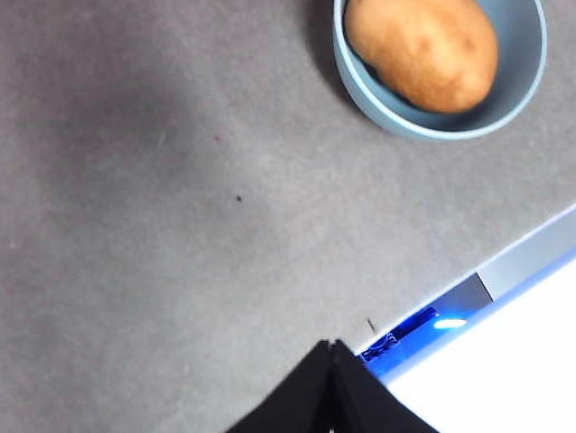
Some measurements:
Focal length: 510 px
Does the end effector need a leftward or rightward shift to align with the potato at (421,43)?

right

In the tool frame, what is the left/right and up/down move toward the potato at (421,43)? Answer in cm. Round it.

5 centimetres right and 8 centimetres up

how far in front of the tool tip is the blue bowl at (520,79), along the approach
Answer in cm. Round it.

20 centimetres

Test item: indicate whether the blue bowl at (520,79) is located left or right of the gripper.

right

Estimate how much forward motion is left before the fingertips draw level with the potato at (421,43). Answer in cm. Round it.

19 centimetres

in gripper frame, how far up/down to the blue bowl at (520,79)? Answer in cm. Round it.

6 centimetres up

